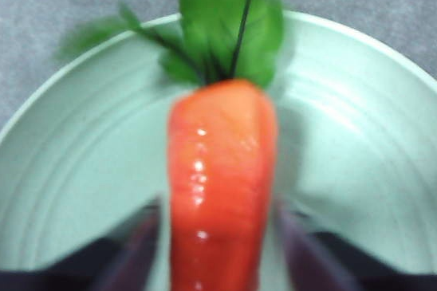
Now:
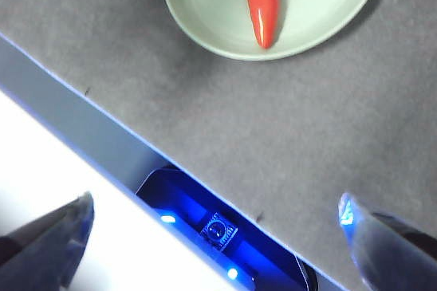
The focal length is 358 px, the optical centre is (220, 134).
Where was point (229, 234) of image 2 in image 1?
out of view
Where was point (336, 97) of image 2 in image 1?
out of view
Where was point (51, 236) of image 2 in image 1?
on the gripper
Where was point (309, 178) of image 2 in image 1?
out of view
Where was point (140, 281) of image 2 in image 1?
out of view
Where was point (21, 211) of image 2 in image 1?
out of view
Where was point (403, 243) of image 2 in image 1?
on the gripper
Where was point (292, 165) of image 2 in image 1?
out of view
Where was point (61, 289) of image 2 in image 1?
on the gripper
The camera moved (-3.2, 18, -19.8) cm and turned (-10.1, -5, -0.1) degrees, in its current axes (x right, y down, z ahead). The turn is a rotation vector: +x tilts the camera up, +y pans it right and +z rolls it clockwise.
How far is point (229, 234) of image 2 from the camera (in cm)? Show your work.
Same point in image 1: out of view, so can't triangulate
Depth ≈ 89.5 cm
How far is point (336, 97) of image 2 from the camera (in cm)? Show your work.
Same point in image 1: out of view, so can't triangulate
Depth ≈ 30.9 cm
